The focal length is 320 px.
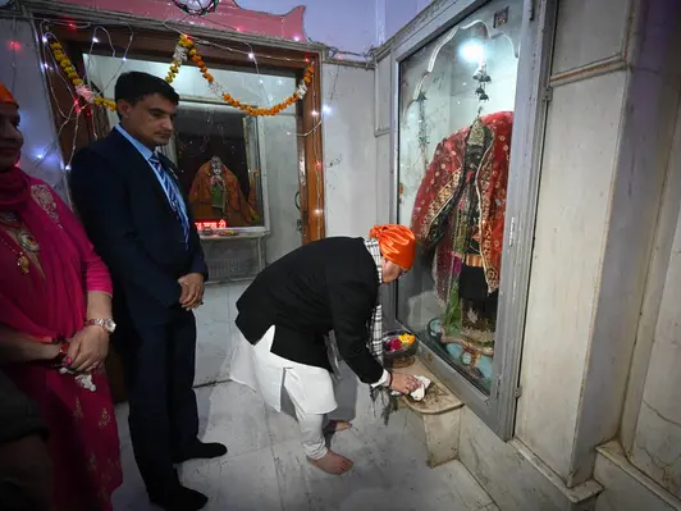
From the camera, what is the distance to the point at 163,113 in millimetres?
1212

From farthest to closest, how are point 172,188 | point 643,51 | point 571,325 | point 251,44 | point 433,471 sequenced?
point 251,44
point 433,471
point 172,188
point 571,325
point 643,51

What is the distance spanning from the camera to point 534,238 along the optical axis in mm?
1131

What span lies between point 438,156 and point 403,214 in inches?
18.5

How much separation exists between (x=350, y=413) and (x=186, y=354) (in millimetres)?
1048

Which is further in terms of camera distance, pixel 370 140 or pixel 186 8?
pixel 370 140

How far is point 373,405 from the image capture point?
1.99m

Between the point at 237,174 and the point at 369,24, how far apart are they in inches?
102

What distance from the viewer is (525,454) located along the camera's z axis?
1.25 metres

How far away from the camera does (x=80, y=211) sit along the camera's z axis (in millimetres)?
1124

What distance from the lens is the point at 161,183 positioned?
124 cm

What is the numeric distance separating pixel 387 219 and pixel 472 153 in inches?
33.7

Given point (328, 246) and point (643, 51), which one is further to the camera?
point (328, 246)

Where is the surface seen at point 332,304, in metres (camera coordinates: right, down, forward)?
(-0.03, 0.19, 1.24)

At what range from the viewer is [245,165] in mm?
4159

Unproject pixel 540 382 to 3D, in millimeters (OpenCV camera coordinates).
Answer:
(730, 463, 1184)

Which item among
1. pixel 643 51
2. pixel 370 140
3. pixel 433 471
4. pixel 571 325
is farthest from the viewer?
pixel 370 140

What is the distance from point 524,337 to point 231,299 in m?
3.25

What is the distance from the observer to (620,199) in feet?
2.99

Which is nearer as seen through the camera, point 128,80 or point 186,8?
point 128,80

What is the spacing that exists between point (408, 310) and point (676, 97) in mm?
1632

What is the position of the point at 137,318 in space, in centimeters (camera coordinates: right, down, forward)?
(-75, 23, 119)

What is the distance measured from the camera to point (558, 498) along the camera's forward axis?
1149 mm
